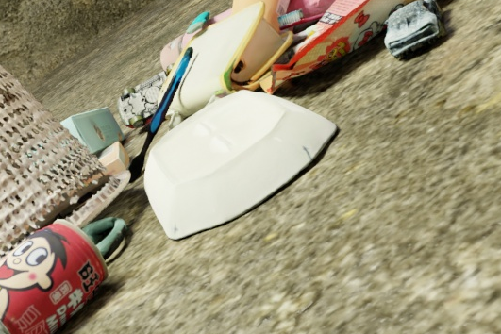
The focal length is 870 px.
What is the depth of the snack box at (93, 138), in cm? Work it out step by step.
Edge pixels: (73, 115), (126, 170)
Physical span ~ 9.3 cm
Apparent span = sqrt((126 - 73)**2 + (170 - 115)**2) = 76 px
Distance = focal length * physical span / apparent span = 870 * 9.3 / 76 = 106.5 cm
